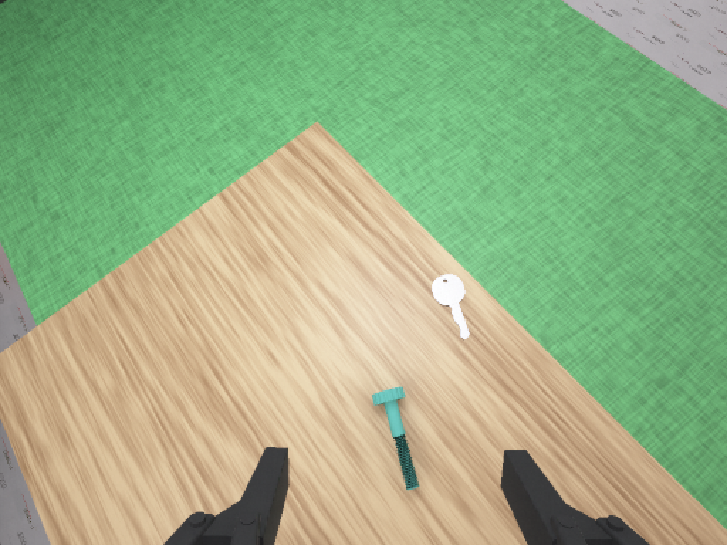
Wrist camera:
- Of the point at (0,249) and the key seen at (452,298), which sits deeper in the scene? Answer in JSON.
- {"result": "point at (0,249)"}
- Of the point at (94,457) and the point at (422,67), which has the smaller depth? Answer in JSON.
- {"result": "point at (94,457)"}
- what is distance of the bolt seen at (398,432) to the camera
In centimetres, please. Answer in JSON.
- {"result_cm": 28.2}
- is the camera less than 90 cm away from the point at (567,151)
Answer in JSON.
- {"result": true}
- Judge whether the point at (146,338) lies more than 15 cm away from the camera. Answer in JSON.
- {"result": true}
